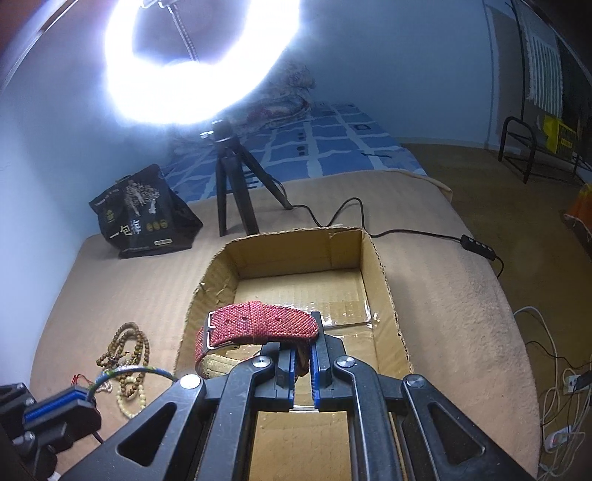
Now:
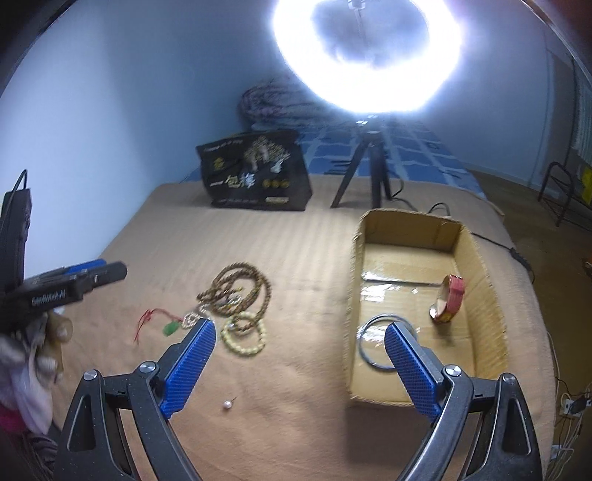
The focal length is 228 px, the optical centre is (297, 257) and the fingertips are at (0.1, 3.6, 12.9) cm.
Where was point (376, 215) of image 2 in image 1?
[237, 246]
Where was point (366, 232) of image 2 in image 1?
[235, 269]
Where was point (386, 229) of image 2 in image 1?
[259, 259]
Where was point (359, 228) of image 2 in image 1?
[206, 276]
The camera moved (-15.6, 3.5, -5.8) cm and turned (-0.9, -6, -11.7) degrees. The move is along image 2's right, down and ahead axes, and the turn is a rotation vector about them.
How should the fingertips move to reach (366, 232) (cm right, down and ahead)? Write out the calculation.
Match in image 1: (235, 269)
Lens distortion: small
Without the rotation = (235, 269) rotated by (0.9, 6, 11.7) degrees = (259, 255)
Shift in x = 259 − 366 = -107 px
Pixels from centre = 259 − 297 = -38 px
Depth = (focal length × move right − pixels from centre × move ahead) ÷ shift = (228 × (-15.6) − (-38) × (-5.8)) ÷ (-107) = (-3556.8 − 220.4) ÷ (-107) = -3777.2 ÷ (-107) = 35.3 cm
Right of the camera ≈ 11.0 cm
Down from the camera ≈ -3.9 cm
Offset = (right, down, depth) − fingertips = (11.0, -3.9, 35.3) − (0.1, 3.6, 12.9) = (10.9, -7.5, 22.4) cm
Is that point where the fingertips would close? no
